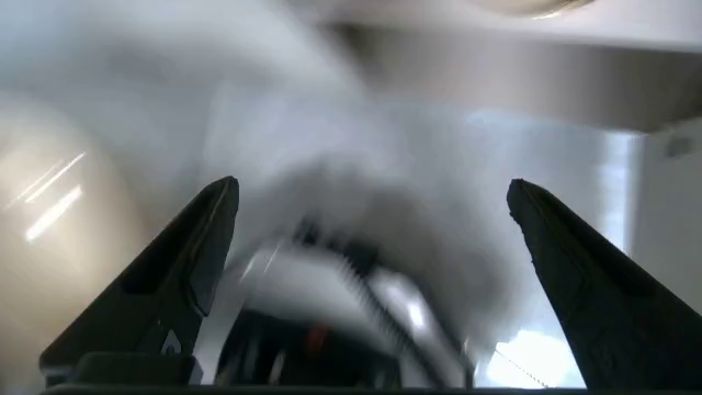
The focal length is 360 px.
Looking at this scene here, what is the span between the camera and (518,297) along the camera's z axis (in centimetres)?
67.2

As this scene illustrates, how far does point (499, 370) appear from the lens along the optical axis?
2.235 feet

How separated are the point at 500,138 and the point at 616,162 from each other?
0.664ft

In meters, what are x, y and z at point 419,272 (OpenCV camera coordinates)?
(0.145, 0.155, 0.731)

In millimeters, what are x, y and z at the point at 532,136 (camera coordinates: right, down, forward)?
(349, -116, 674)

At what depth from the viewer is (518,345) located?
0.671m

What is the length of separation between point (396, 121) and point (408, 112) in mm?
30

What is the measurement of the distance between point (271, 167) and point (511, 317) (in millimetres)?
597

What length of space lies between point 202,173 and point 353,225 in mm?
403

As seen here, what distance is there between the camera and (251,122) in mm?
838

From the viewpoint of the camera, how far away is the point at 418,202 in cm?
73.3

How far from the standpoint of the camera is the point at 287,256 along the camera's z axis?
0.561m

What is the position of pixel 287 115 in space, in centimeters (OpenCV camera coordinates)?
(-13.9, -18.6, 81.1)

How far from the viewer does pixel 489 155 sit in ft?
2.281

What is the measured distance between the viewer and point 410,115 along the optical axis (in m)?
0.738

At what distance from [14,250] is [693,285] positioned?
1.057 meters

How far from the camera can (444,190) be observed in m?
0.718

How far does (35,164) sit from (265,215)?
0.447m
